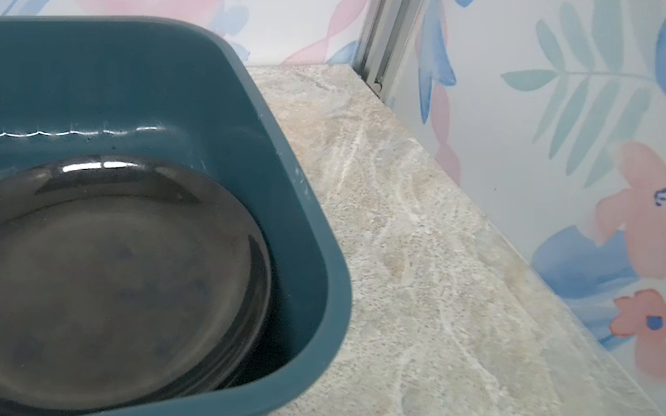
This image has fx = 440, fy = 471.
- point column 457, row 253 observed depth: 30 cm
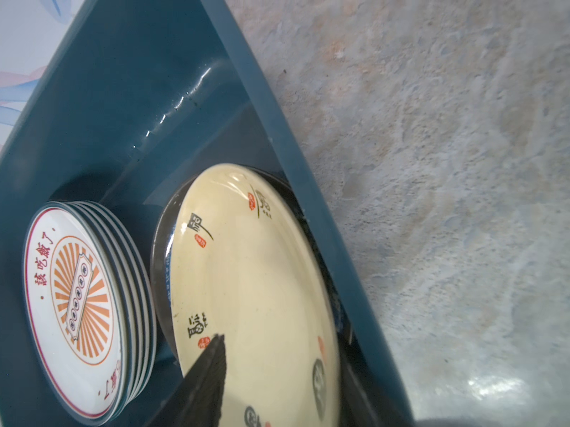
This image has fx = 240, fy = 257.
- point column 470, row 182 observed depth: 12 cm
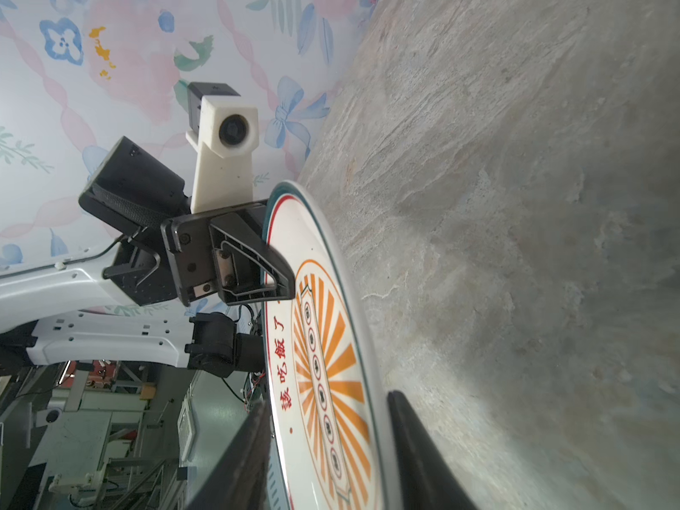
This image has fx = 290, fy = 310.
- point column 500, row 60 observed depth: 31 cm
